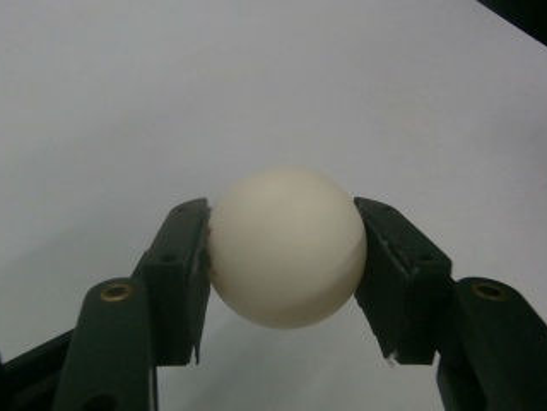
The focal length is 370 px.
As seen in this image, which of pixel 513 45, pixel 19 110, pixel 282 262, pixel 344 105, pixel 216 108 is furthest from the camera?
pixel 513 45

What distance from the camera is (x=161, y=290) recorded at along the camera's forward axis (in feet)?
0.212

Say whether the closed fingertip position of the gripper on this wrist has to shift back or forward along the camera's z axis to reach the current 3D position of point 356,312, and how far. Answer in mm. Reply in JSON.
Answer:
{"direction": "forward", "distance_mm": 67}

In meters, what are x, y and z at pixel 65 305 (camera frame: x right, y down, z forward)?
(-0.085, 0.041, 0.145)

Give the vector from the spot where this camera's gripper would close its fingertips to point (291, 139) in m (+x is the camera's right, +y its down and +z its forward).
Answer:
(0.010, -0.048, 0.117)

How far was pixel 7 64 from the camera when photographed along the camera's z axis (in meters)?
0.198

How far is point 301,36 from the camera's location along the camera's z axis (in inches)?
11.55

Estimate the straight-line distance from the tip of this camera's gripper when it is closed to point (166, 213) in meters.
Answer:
0.085

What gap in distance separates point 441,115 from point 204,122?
18.2cm

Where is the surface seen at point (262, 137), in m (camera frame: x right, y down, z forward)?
(-0.007, -0.041, 0.225)

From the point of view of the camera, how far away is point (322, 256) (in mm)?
73

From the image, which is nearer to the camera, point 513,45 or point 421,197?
point 421,197

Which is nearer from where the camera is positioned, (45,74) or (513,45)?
(45,74)

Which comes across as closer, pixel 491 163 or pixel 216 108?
pixel 216 108

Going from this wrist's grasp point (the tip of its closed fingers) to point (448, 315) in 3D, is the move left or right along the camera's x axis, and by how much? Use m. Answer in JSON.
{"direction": "right", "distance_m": 0.028}

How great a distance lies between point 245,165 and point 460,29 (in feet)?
0.970

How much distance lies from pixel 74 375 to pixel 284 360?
126mm

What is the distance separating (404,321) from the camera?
0.215 ft

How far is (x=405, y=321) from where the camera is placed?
0.215ft

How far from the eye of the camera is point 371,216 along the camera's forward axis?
0.082m

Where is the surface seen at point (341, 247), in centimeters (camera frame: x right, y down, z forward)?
(1.3, 0.8, 7.5)

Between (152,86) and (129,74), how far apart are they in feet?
0.055

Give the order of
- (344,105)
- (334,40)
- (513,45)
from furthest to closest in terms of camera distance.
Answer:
(513,45) → (334,40) → (344,105)

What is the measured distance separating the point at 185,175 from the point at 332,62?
0.522 ft

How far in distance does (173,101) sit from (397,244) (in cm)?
18.5

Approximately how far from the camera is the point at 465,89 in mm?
317

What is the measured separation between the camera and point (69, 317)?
0.469ft
